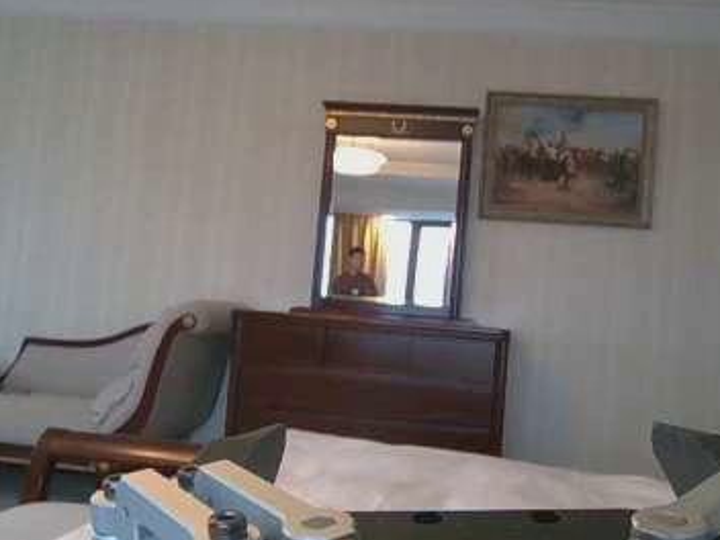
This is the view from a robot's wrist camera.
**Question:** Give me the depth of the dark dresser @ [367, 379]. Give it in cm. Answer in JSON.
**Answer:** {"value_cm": 319.5}

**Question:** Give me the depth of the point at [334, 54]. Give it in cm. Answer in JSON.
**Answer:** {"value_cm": 375.7}

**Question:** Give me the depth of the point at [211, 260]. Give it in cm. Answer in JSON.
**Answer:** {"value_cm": 379.5}

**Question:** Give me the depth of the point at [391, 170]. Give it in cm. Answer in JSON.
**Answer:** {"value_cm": 365.8}

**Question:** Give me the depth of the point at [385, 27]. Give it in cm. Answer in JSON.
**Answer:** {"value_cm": 372.4}

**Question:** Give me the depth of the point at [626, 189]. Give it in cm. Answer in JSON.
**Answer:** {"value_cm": 350.6}

